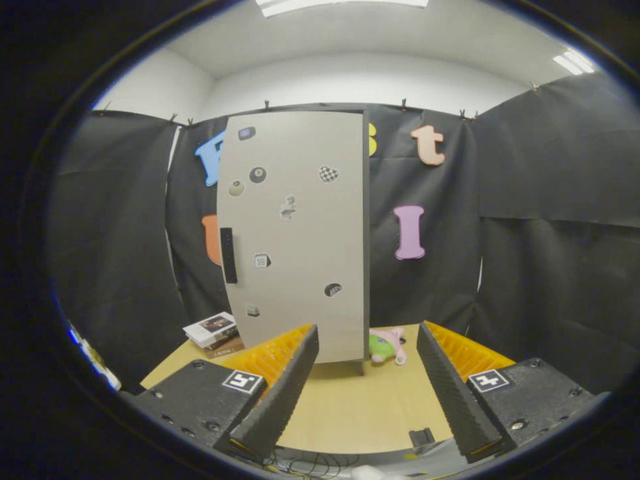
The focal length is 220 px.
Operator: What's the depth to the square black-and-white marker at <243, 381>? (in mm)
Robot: 68 millimetres from the camera.
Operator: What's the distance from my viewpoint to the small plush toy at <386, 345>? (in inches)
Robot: Around 27.3 inches.
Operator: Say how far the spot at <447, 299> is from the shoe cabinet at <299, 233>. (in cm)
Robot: I get 104.5 centimetres.
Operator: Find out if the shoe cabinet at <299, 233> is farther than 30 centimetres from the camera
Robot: Yep.
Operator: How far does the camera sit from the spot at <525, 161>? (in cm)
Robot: The spot at <525, 161> sits about 55.2 centimetres away.
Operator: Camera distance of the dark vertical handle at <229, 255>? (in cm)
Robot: Maybe 51.6 centimetres.
